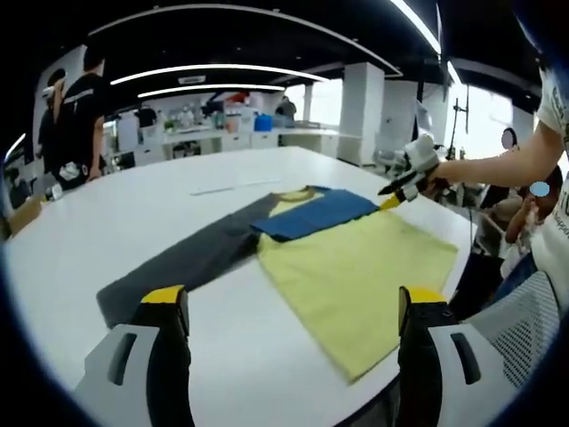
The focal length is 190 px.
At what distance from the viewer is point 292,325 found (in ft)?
0.624

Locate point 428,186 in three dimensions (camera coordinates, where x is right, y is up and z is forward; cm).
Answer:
(31.9, 5.4, 35.5)

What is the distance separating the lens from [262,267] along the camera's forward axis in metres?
0.275

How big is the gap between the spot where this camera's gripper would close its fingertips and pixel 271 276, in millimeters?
145

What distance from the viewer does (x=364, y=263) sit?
11.35 inches

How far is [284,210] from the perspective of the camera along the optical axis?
17.09 inches

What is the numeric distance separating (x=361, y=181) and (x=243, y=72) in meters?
6.061

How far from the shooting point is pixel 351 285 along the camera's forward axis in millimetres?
248

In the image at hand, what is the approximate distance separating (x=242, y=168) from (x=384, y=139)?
14.105 feet

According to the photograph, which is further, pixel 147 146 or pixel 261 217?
pixel 147 146

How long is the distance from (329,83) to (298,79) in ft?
4.242

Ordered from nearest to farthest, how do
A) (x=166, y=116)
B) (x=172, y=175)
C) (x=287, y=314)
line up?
(x=287, y=314) → (x=172, y=175) → (x=166, y=116)

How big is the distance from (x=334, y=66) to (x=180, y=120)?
14.754 ft

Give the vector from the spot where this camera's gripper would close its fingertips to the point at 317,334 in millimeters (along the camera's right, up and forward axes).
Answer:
(32, -91, 55)

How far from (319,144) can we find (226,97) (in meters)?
4.198

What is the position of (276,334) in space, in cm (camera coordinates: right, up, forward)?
(-1.7, -14.0, 17.7)

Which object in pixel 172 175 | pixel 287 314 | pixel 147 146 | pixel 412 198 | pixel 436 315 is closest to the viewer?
pixel 436 315

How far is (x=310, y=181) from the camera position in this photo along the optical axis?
2.089 feet

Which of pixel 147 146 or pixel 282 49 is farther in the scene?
pixel 282 49

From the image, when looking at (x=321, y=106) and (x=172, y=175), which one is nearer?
(x=172, y=175)

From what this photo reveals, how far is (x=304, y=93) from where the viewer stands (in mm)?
5454

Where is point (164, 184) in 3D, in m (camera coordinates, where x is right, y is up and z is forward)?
(-0.462, 0.090, 0.566)

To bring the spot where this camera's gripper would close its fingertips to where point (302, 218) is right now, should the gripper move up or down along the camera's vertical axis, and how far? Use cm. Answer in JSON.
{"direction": "up", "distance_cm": 3.2}

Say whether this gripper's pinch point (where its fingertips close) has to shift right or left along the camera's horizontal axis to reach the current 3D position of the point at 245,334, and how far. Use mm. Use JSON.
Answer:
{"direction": "left", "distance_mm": 49}

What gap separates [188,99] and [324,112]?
14.130 feet

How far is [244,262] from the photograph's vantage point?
28.0cm

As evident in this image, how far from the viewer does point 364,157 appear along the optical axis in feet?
13.073
